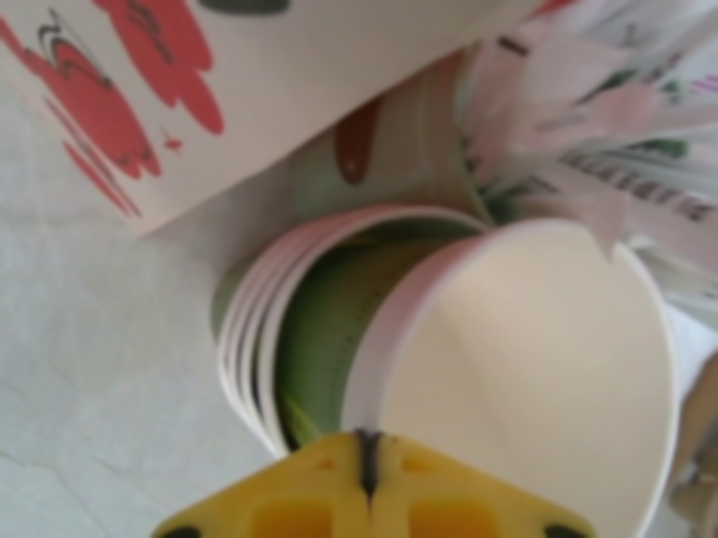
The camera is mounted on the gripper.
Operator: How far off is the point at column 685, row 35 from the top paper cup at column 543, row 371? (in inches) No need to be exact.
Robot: 4 inches
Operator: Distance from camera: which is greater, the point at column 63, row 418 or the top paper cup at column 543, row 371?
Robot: the point at column 63, row 418
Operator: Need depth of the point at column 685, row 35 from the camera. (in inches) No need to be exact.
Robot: 6 inches
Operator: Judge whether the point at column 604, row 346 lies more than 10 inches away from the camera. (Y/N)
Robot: N
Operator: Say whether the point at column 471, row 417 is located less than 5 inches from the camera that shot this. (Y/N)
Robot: N
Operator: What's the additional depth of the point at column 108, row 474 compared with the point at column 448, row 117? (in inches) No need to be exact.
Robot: 4 inches
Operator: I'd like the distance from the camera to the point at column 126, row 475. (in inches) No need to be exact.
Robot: 10 inches
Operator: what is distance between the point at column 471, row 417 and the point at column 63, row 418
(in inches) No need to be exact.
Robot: 7 inches
